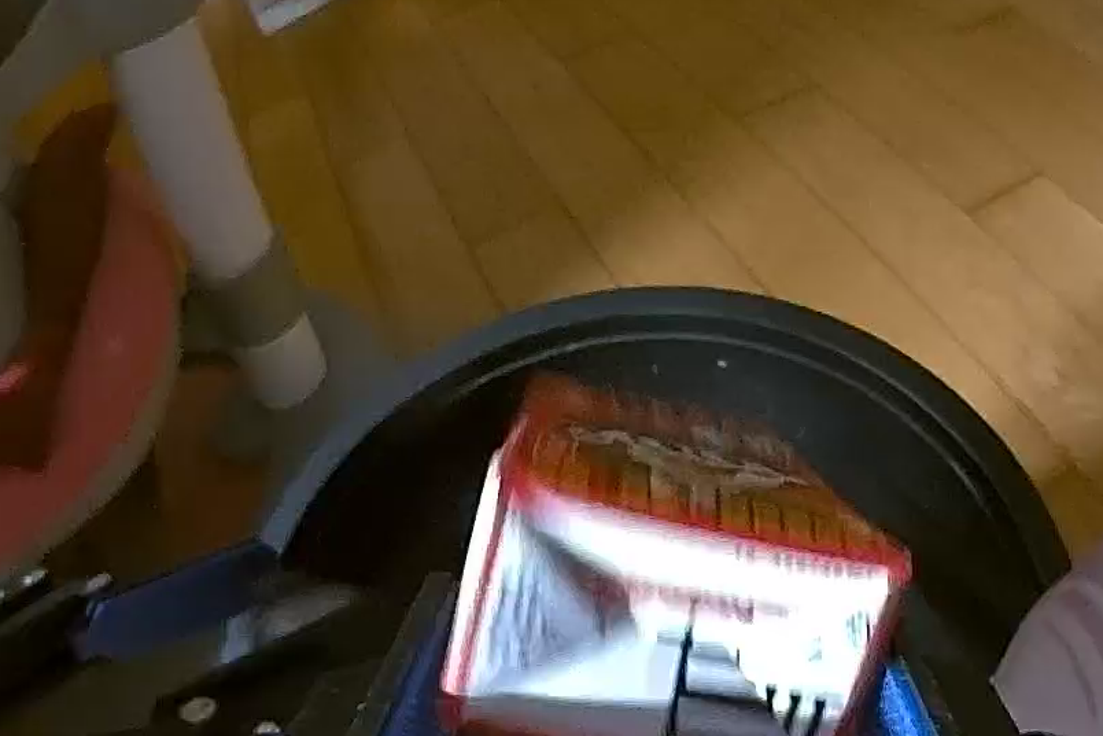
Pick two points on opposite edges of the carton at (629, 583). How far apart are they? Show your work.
Real size: about 5.0 cm
Endpoints: (467, 547), (890, 643)
Size in the image = sqrt((890 - 467)^2 + (643 - 547)^2) = 434 px
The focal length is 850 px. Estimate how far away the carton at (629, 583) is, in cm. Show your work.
Depth = focal length * real size / size in the image = 850 * 5.0 / 434 = 9.8 cm
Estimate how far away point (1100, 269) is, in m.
0.810
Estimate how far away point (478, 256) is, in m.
0.999
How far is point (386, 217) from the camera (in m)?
1.083
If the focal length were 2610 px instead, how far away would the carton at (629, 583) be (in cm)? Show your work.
Depth = focal length * real size / size in the image = 2610 * 5.0 / 434 = 30.1 cm
